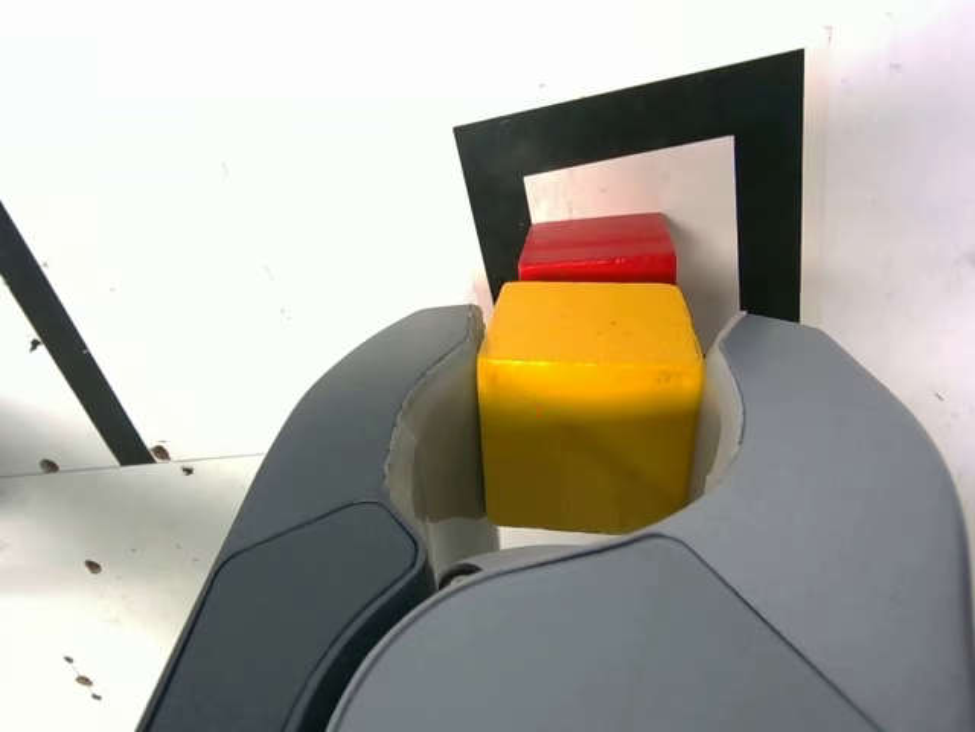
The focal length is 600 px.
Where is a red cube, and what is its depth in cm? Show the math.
Pixel: (614, 247)
Edges: (524, 248), (672, 248)
Size in the image = 672 − 524 = 148 px
Real size ≈ 4.0 cm
Depth = focal length × real size / size in the image = 600 × 4.0 / 148 = 16.2 cm
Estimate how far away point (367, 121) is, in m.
0.181
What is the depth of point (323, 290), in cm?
21.1
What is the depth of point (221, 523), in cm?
28.0
